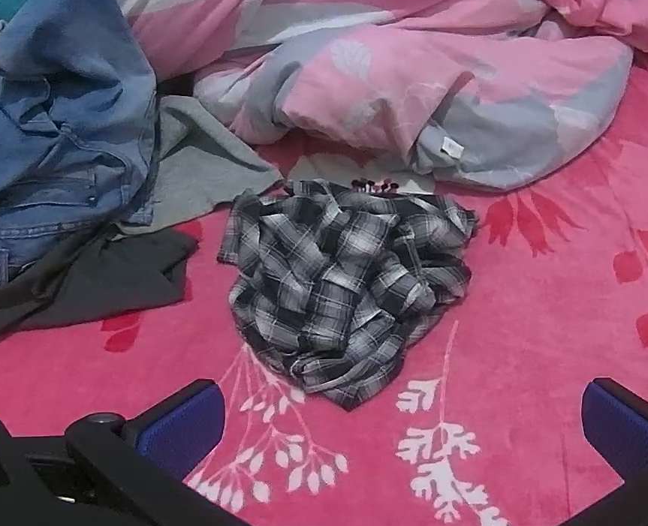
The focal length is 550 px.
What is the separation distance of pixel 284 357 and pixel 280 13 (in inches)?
17.40

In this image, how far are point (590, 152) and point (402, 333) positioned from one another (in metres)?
0.426

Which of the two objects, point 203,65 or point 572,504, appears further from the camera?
point 203,65

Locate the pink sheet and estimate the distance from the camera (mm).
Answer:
[560,338], 545 mm

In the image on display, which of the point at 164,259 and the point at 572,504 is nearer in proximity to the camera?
the point at 572,504

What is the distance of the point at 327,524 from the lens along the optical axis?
451mm

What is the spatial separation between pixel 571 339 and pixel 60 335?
56.7cm

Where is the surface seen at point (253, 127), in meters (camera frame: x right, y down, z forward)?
(-0.094, -0.175, 0.708)

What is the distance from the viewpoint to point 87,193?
0.624 m

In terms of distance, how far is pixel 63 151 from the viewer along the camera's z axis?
593 mm

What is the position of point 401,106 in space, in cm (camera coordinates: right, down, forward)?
(8.7, -18.1, 62.6)

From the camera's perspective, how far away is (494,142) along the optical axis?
2.191ft

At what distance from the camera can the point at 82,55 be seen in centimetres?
60.1

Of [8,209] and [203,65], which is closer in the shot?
[8,209]

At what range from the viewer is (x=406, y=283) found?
540mm

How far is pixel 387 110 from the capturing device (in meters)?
0.626

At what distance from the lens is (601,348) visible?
0.531m

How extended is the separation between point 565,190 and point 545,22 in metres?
0.377
